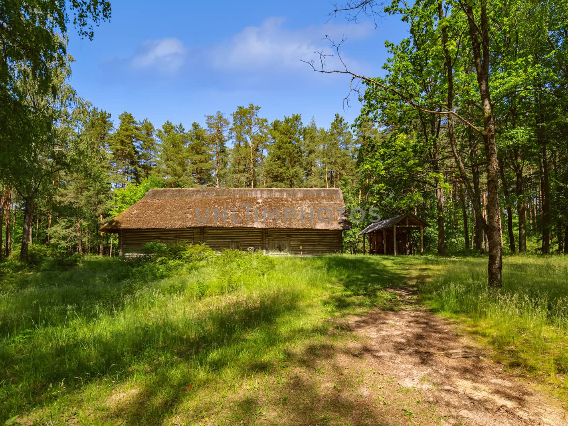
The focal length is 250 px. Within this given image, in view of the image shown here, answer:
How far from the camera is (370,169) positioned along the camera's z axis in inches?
619

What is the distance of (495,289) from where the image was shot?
212 inches

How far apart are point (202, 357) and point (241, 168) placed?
31.1m

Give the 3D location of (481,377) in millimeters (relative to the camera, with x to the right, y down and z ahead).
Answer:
(2381, 1982, 2977)

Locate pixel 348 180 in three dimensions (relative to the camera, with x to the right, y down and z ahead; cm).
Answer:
(848, -431, 3251)

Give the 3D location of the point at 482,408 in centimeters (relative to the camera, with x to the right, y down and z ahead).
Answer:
(198, 194, 246)

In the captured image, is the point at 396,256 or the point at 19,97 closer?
the point at 19,97

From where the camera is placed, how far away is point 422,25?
39.7 ft

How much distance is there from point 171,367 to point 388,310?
449 centimetres

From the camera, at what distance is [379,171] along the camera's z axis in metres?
14.3

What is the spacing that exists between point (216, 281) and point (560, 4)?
1965cm

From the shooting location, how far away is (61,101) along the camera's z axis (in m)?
16.5

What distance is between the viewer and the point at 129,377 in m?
3.16

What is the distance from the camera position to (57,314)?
17.8 feet

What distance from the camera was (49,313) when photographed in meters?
5.39

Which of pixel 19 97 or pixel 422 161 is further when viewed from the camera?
pixel 422 161

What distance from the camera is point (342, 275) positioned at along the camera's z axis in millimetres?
9007

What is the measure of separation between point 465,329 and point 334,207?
17.9 m

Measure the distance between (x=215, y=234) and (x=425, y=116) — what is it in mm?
17027

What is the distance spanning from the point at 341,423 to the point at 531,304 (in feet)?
14.8

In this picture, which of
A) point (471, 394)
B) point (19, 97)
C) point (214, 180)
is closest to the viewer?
point (471, 394)

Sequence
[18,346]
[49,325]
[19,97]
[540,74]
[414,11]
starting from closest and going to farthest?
1. [18,346]
2. [49,325]
3. [19,97]
4. [414,11]
5. [540,74]

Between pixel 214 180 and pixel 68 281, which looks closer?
pixel 68 281
